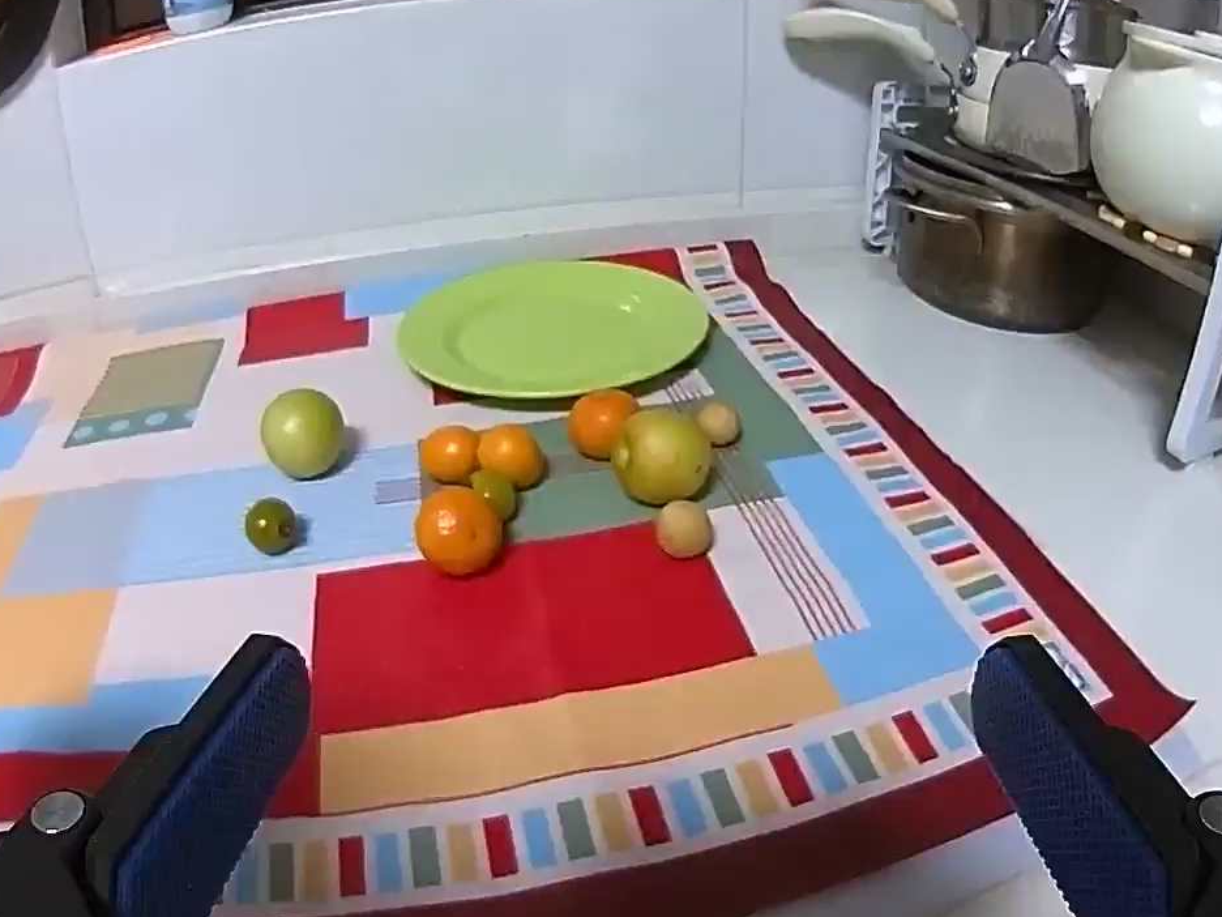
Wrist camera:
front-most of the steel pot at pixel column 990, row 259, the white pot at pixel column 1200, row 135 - the white pot
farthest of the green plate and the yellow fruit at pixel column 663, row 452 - the green plate
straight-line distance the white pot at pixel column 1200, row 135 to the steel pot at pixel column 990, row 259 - 0.225 m
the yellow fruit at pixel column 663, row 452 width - 0.048 m
